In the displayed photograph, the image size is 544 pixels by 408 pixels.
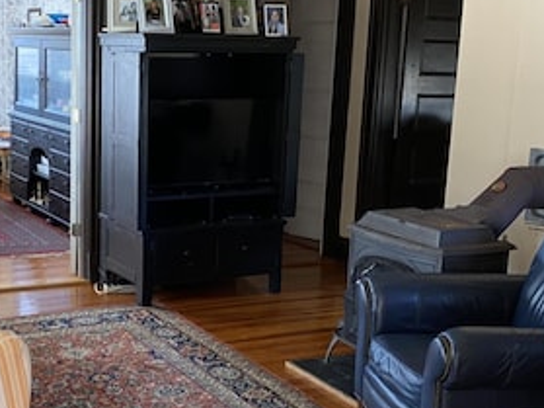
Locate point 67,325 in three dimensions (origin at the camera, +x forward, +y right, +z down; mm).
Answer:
(5026, -1119, 661)

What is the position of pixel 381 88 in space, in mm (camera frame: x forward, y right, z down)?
(6641, 736, -786)

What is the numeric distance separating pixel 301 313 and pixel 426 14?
2.32 m

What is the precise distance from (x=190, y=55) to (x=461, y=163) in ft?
5.62

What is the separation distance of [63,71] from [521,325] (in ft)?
16.8

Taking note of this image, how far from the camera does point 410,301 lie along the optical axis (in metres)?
3.67

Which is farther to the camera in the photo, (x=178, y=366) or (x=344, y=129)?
(x=344, y=129)

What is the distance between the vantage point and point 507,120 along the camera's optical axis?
502cm

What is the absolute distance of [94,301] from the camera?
221 inches

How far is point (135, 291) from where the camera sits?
18.7 feet

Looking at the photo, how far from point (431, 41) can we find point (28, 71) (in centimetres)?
379

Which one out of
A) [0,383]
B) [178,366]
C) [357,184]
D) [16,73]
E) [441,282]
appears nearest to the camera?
[0,383]

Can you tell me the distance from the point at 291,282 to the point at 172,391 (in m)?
2.30

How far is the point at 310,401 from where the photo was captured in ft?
13.6

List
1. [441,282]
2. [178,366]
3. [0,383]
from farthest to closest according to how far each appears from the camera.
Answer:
1. [178,366]
2. [441,282]
3. [0,383]

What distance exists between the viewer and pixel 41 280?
6003mm

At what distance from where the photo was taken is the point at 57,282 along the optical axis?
5.98 metres

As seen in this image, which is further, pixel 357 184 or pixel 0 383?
pixel 357 184

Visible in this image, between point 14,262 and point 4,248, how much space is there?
1.45ft

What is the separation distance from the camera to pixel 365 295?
372 centimetres

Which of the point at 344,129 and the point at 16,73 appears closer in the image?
the point at 344,129

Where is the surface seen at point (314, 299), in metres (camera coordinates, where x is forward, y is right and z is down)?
(5.94, 0.26, 0.60)

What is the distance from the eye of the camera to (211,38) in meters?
5.56
